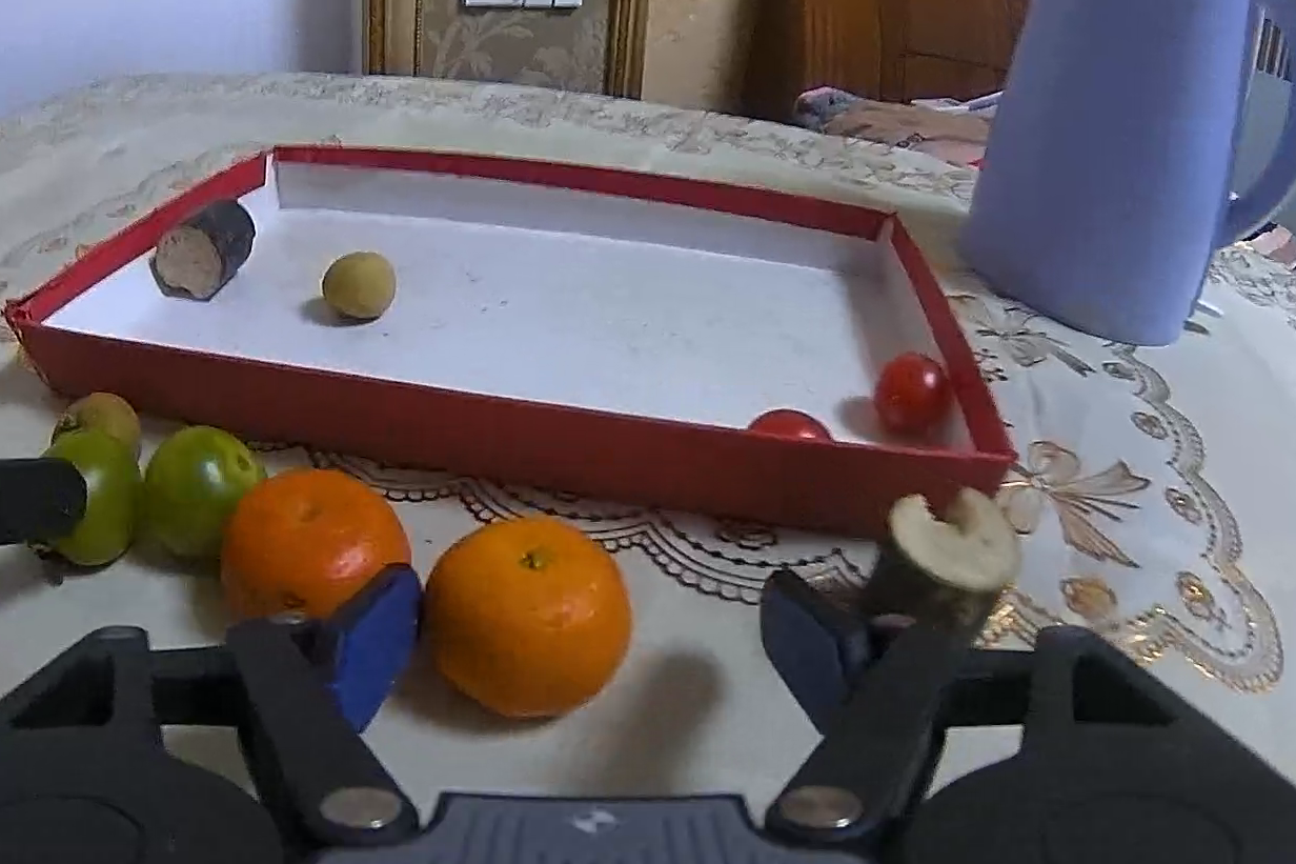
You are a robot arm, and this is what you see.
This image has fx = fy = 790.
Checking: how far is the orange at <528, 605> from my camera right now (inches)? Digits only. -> 5.7
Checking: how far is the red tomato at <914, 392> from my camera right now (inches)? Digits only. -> 9.5
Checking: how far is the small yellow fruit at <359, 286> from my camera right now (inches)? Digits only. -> 11.1
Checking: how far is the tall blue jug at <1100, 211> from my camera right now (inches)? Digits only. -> 12.8
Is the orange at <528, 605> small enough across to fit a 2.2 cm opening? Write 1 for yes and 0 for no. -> 0
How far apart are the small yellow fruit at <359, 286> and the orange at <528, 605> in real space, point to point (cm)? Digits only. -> 17.5
